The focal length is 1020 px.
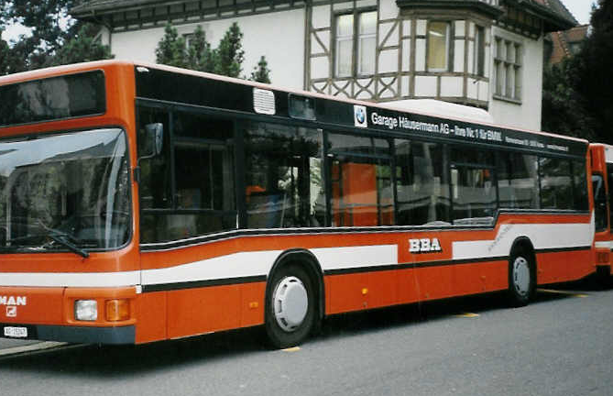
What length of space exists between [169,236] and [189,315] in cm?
73

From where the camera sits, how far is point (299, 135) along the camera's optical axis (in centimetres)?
1051

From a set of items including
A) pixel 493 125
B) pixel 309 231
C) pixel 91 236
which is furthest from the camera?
pixel 493 125

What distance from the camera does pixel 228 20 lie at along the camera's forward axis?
92.1 ft

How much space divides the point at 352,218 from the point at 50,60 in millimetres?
10371

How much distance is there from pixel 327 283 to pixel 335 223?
66 centimetres

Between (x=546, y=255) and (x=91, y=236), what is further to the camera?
(x=546, y=255)

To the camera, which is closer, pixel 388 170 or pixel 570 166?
pixel 388 170

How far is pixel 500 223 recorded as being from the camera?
14311mm

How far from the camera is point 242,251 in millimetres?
9545

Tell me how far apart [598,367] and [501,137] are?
20.0ft

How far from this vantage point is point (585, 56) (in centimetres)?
1847

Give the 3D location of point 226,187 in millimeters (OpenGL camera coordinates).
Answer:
(-734, 97, -9407)

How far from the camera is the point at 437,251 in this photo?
12.8m

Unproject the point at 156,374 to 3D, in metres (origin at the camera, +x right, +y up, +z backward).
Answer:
(-1.28, -1.50, -8.66)

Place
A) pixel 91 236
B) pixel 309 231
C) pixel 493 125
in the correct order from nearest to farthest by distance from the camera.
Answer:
pixel 91 236
pixel 309 231
pixel 493 125

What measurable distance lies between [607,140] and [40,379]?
12.9 m

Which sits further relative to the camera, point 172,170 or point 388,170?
point 388,170

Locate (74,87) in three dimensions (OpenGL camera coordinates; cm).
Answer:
(-195, 93, -855)

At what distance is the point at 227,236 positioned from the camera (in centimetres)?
938

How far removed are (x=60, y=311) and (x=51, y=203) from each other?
35.3 inches

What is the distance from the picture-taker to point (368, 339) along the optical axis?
1106 cm

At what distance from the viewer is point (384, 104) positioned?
1226 centimetres
